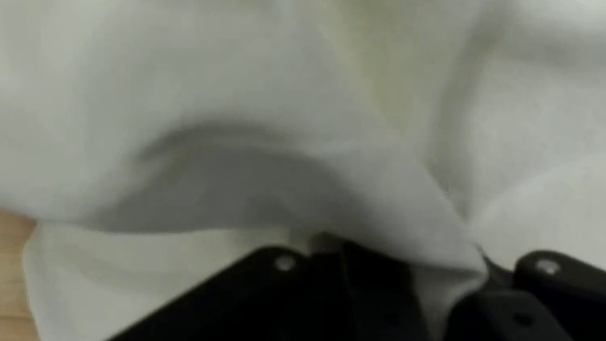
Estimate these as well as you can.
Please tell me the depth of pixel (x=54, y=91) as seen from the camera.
0.157 m.
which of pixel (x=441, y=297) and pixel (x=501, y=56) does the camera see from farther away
Pixel (x=501, y=56) is more distant.
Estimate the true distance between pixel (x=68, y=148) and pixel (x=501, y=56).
Best guess: 0.124 m.
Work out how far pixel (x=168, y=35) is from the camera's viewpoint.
It's about 0.153 m away.
